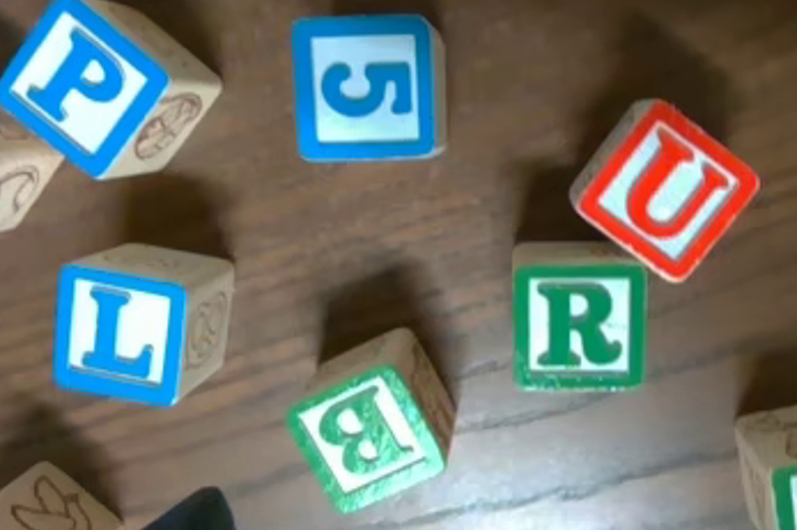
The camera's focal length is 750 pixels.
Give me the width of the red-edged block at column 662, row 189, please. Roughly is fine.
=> About 3 cm
